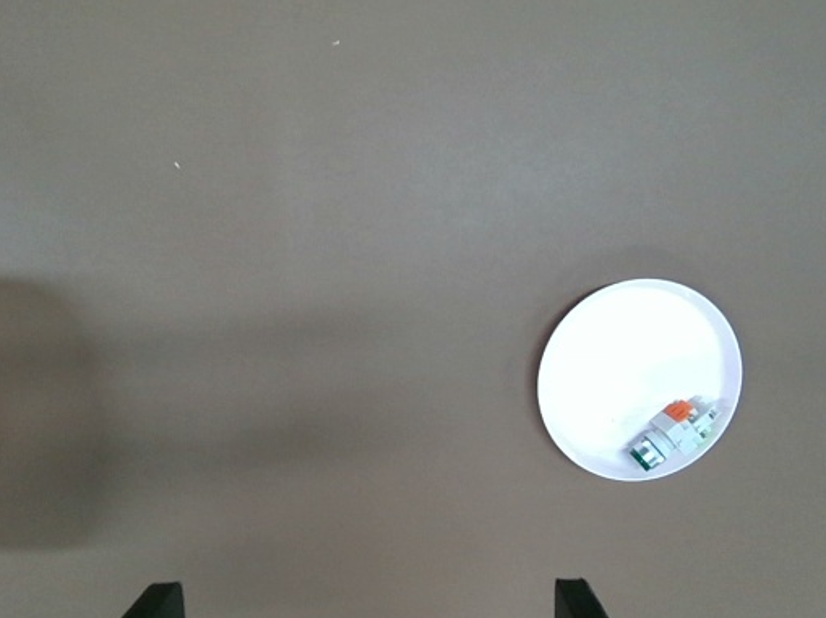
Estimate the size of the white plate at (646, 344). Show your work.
Actual size ~ 18.5 cm
Opposite edges: (566, 454), (713, 307)
Apparent size = sqrt((713 - 566)**2 + (454 - 307)**2) = 208 px
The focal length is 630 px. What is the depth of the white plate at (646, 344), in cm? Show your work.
Depth = focal length * actual size / apparent size = 630 * 18.5 / 208 = 56.0 cm
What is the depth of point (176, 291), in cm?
54.8
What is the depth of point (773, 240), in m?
0.555
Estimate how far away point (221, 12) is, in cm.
50.7
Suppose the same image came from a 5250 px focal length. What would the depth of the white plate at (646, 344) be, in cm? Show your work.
Depth = focal length * actual size / apparent size = 5250 * 18.5 / 208 = 466.9 cm
